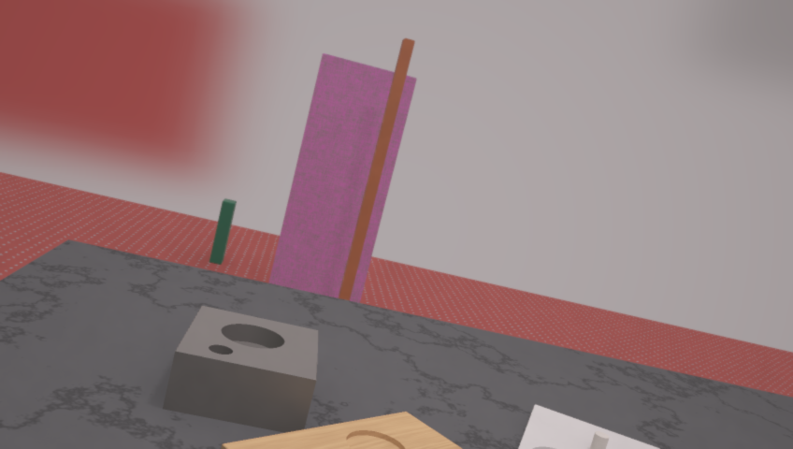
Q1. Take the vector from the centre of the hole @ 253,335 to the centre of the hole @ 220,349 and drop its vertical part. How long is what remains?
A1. 4.4 cm.

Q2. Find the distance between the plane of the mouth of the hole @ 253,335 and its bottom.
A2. 1.4 cm.

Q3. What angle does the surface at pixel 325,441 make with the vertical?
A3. 90°.

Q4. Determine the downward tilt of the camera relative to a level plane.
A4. 9°.

